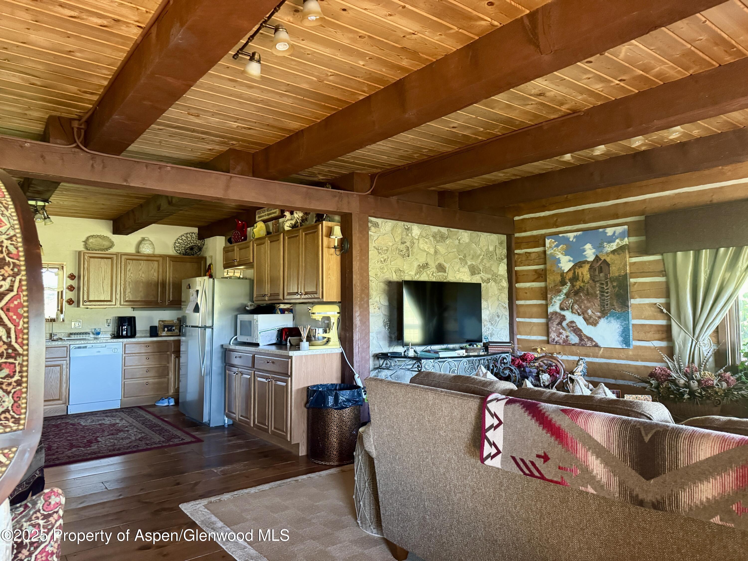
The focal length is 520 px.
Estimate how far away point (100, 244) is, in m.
7.279
